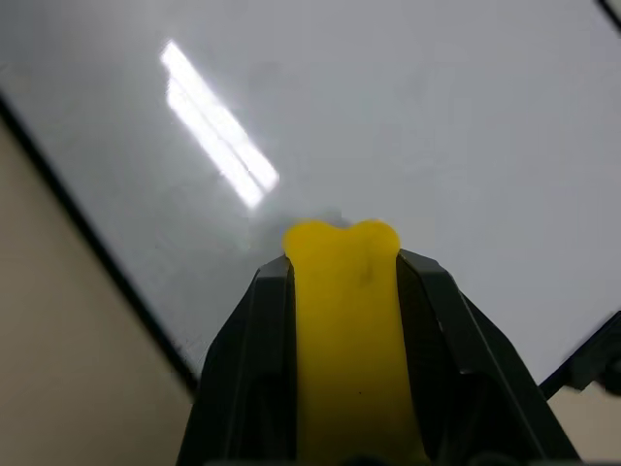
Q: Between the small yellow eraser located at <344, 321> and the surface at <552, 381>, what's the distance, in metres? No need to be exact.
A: About 0.08 m.
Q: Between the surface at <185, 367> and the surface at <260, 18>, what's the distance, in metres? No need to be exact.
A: About 0.11 m.
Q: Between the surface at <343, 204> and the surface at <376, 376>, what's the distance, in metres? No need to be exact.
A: About 0.06 m.
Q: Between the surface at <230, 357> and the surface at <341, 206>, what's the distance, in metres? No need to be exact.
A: About 0.07 m.
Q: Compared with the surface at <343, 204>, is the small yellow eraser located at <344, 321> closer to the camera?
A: Yes.
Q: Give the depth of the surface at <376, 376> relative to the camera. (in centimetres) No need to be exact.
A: About 8 cm.
